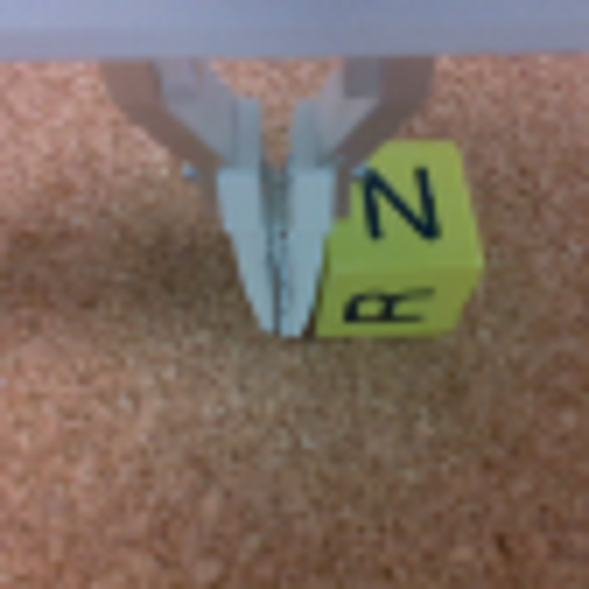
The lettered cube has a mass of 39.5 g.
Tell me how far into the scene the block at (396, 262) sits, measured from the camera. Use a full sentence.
From the lens, the block at (396, 262) is about 0.176 m away.

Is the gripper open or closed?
It is closed.

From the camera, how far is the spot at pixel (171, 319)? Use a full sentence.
Relative to the camera, the spot at pixel (171, 319) sits at a depth of 0.187 m.

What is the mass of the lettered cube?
The lettered cube has a mass of 39.5 g.

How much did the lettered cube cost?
Can't tell from the photo.

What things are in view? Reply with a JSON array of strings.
["gripper", "yellow-green lettered cube", "speckled brown surface"]

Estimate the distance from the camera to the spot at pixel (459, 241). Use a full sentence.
Looking through the camera, the spot at pixel (459, 241) is about 0.196 m away.

